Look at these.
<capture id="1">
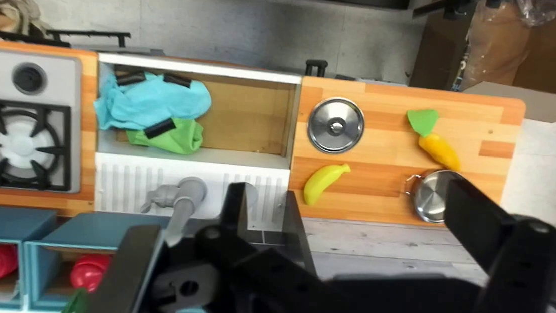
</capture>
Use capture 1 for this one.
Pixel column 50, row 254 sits 56.4 centimetres from the camera.
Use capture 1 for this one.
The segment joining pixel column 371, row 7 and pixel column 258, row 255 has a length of 121.8 centimetres.
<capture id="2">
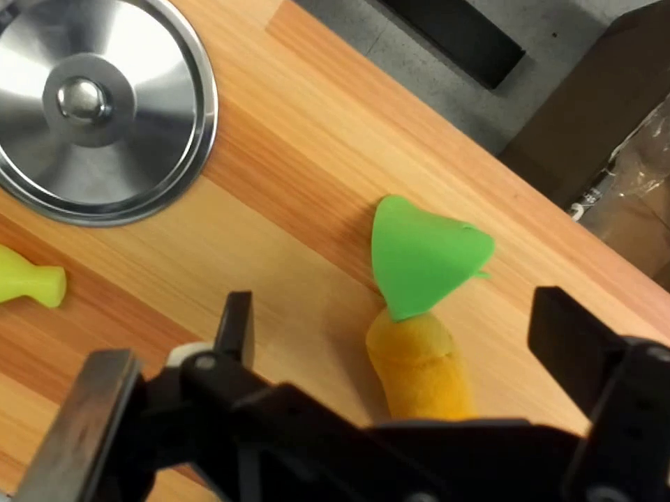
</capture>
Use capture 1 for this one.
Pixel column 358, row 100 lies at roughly 61.3 centimetres from the camera.
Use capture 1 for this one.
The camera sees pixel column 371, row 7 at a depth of 116.3 centimetres.
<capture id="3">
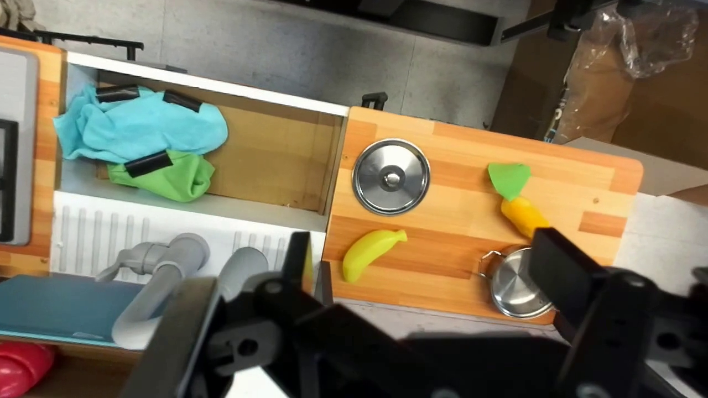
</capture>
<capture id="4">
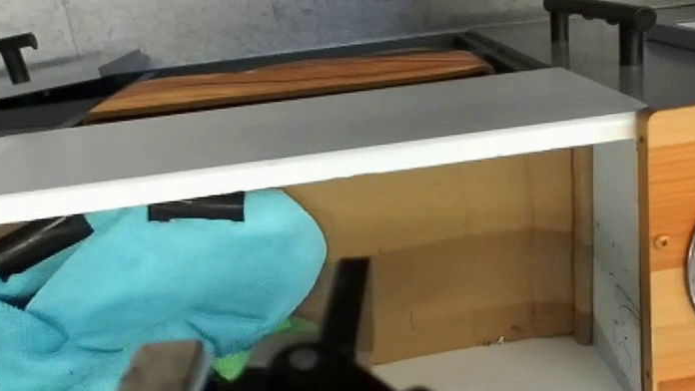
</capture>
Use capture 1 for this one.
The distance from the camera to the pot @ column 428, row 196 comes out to 64.2 centimetres.
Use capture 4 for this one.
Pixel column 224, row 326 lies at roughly 37.1 centimetres from the camera.
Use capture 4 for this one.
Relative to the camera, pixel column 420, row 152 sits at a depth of 33.2 centimetres.
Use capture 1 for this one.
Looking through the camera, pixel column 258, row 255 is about 9.5 centimetres away.
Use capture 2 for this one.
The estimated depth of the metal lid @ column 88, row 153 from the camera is 20.2 centimetres.
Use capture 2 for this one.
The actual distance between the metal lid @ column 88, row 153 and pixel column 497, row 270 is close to 18.4 centimetres.
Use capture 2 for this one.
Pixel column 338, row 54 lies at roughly 21.0 centimetres from the camera.
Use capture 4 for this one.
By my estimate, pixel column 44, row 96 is 70.7 centimetres from the camera.
